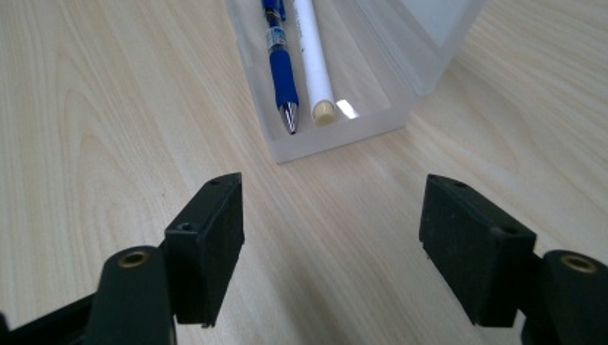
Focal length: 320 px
estimated depth of point (306,13)	18.9 cm
estimated depth of point (66,253)	14.4 cm
point (101,140) range from camera	17.5 cm
lens-to-point (40,56) distance	21.4 cm
depth separation point (94,225) to point (109,46)	6.4 cm
